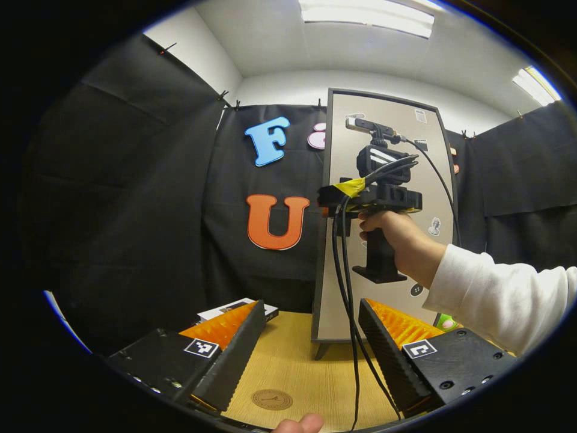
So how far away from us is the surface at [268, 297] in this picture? Approximately 34.6 in.
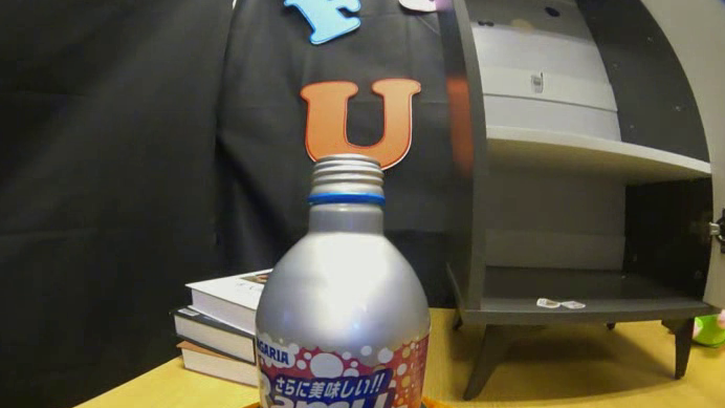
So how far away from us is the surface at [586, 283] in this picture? Approximately 15.2 in.
